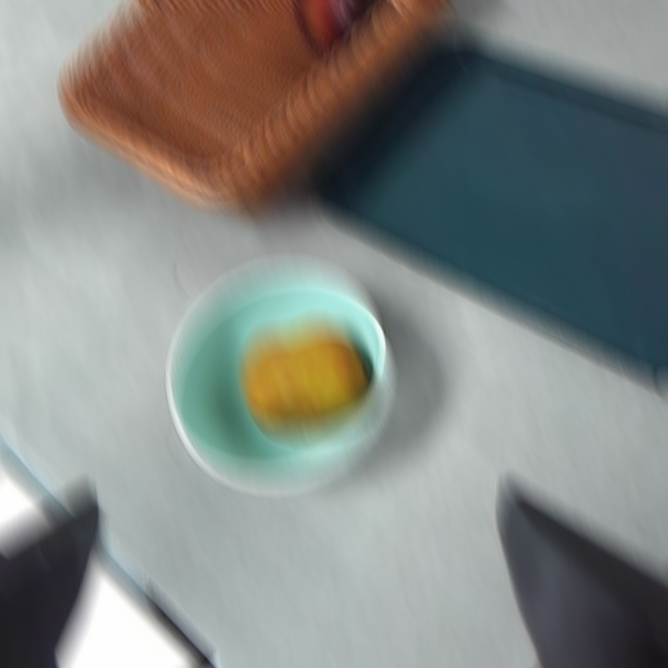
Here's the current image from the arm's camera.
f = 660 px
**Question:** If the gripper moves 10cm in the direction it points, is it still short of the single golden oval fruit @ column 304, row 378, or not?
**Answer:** Yes

